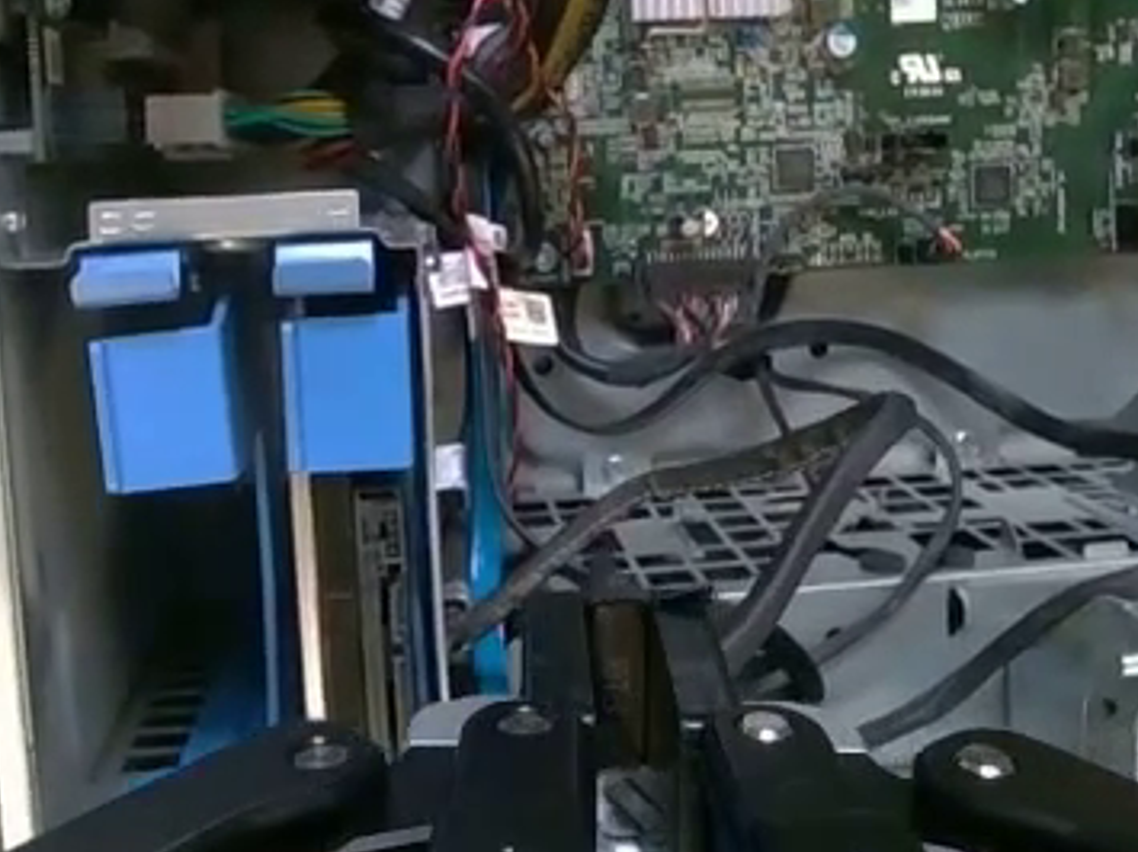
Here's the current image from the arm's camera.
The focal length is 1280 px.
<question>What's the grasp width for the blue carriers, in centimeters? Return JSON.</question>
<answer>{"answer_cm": 2.3}</answer>
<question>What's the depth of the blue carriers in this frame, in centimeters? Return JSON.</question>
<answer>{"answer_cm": 21.0}</answer>
